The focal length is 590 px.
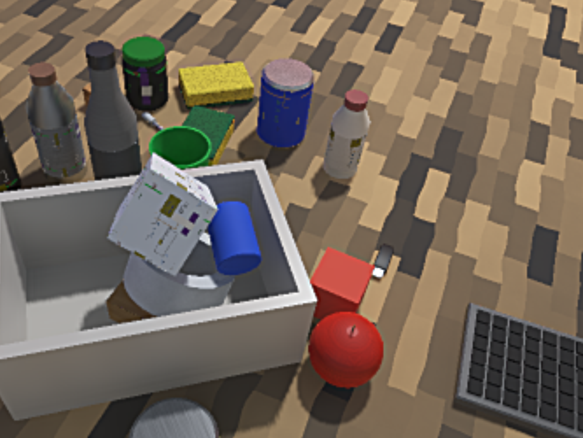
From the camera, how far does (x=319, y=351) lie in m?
0.600

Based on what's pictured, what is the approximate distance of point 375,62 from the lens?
1.065m

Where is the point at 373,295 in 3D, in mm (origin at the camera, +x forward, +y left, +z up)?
(722, -100, -93)

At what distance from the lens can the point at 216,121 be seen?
2.820 feet

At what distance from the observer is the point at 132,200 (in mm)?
499

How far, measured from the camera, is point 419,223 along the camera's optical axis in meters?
0.812

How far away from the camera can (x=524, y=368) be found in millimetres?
659

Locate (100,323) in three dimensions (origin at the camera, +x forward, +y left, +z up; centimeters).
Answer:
(64.8, 21.4, -11.7)

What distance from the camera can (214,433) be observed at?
1.802 ft

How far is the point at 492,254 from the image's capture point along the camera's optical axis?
2.588 ft

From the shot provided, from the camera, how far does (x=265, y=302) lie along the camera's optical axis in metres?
0.553

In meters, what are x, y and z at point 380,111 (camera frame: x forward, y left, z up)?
(0.971, -0.144, 0.174)
